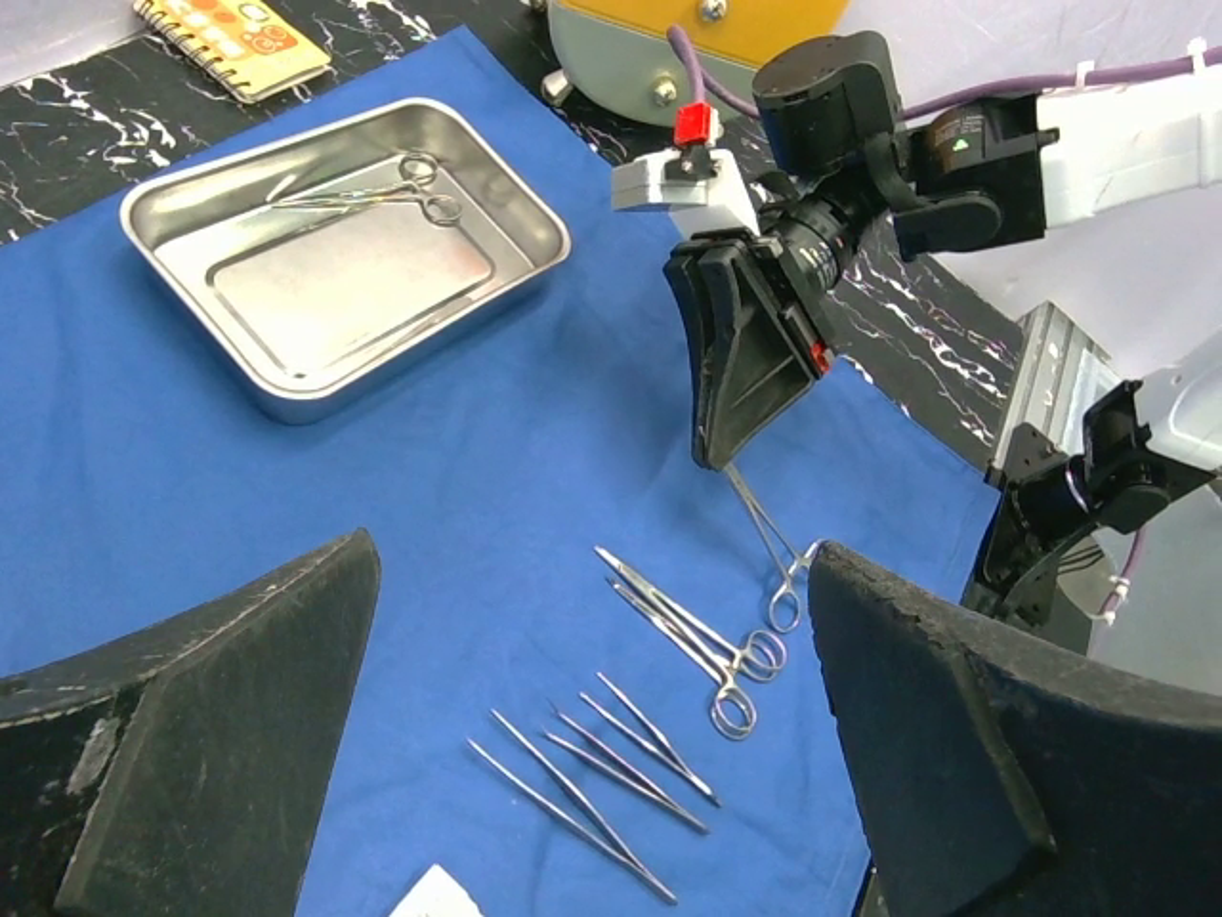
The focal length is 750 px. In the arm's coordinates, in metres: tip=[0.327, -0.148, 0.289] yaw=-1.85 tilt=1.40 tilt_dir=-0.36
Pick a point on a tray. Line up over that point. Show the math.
Tray: pixel (319, 300)
Where the gripper would land: (373, 750)
Gap right in the picture ~ -0.072 m
Gap up in the picture ~ 0.260 m
Picture right, in the arm's axes = (cos(yaw), sin(yaw)) = (cos(-1.85), sin(-1.85)) = (-0.276, -0.961)
Picture up, in the arm's axes = (-sin(yaw), cos(yaw)) = (0.961, -0.276)
Move = gap right * picture right + gap up * picture up = -0.072 * (-0.276, -0.961) + 0.260 * (0.961, -0.276) = (0.270, -0.003) m
Goal = tip + move = (0.327, -0.148) + (0.270, -0.003) = (0.597, -0.151) m
Length of the move = sqrt(0.270**2 + (-0.003)**2) = 0.270 m
Lined up before the move (within 0.02 m)? 0.270 >= 0.02, so no
